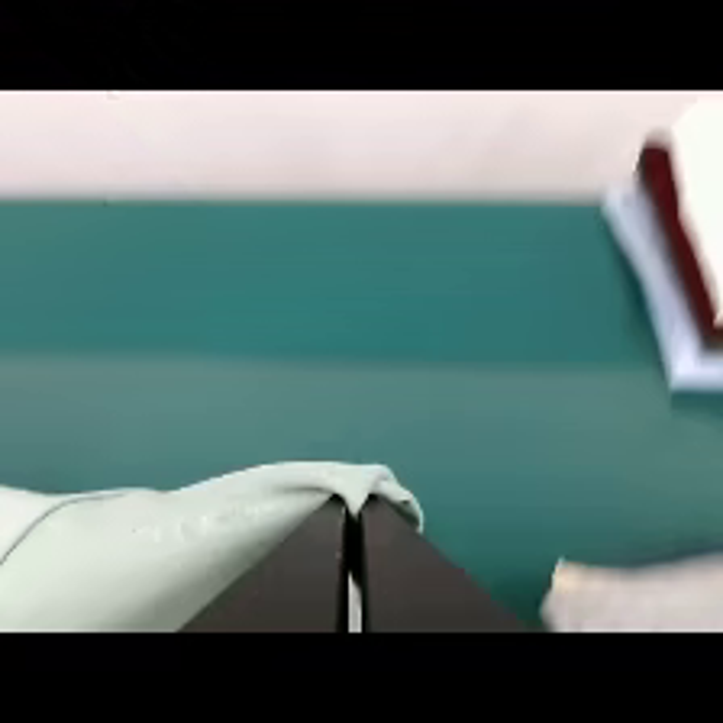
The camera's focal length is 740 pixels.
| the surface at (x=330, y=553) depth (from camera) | 5.2 inches. |
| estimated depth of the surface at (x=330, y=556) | 5.1 inches. |
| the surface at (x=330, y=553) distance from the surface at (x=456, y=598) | 1.0 inches. |
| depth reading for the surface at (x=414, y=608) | 4.4 inches. |
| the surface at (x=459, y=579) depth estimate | 4.8 inches. |
